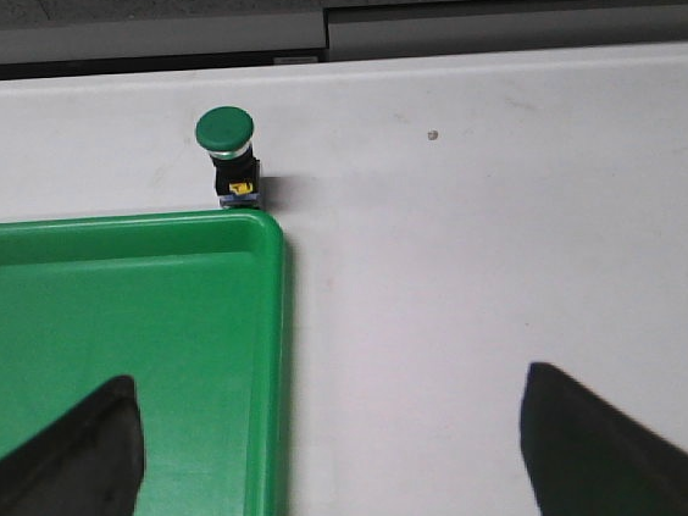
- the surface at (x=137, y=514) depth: 13.1 in
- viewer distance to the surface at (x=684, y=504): 2.8 in
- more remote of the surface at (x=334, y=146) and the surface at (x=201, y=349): The surface at (x=334, y=146)
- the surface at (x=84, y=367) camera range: 15.0 in
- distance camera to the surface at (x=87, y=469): 3.5 in
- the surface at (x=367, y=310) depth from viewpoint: 15.5 in
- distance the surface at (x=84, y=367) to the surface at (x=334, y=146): 9.5 in
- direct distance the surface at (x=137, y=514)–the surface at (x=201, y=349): 3.9 in
